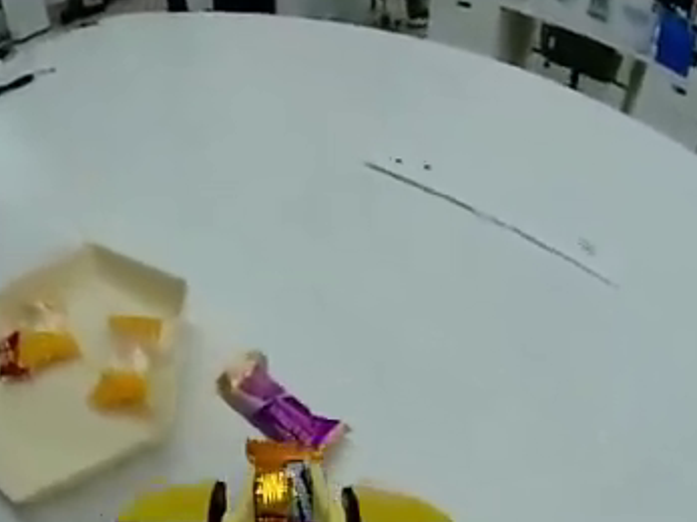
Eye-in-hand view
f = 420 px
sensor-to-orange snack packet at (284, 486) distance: 119 mm
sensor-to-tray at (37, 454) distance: 206 mm
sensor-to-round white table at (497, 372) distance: 288 mm
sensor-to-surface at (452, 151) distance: 511 mm
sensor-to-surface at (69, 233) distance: 375 mm
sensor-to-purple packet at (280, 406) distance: 242 mm
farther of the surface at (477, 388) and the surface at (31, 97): the surface at (31, 97)
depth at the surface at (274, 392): 248 mm
